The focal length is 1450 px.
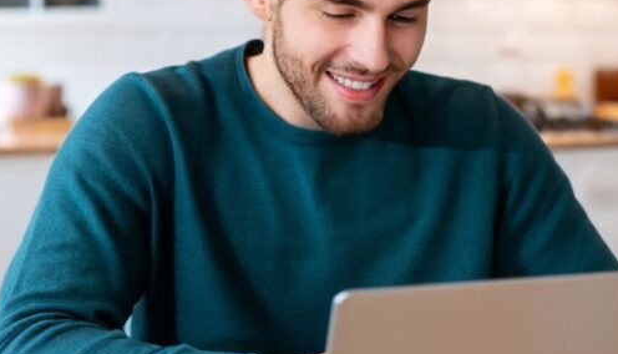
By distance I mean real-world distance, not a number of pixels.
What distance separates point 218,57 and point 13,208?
7.54 feet

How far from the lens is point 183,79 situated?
182 centimetres

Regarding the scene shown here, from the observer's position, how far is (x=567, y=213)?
6.00ft

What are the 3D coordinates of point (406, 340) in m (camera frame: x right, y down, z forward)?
(0.07, 0.12, 1.03)

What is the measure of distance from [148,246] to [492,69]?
3.14 metres

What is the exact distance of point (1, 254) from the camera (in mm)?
4059

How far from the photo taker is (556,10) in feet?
15.5

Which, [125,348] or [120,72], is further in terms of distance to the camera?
[120,72]

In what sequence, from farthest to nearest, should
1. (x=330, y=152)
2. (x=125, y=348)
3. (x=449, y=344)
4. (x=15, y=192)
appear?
(x=15, y=192) → (x=330, y=152) → (x=125, y=348) → (x=449, y=344)

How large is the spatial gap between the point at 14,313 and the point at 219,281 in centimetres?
28

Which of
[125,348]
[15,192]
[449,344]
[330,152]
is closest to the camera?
[449,344]

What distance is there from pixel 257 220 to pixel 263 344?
0.15m

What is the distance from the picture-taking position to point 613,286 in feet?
3.46

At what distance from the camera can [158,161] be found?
1.73m

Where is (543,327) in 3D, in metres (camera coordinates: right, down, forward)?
(0.17, 0.11, 1.05)

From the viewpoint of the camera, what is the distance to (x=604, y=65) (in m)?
4.78

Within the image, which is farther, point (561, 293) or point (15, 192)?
point (15, 192)

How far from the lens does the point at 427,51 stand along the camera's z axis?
4.70m

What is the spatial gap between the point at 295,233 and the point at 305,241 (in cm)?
1

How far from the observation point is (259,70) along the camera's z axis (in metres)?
1.83

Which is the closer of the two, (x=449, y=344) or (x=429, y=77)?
(x=449, y=344)

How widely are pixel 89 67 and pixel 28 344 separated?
3.20 metres

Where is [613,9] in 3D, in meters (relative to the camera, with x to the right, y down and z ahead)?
(0.98, -0.54, 4.75)
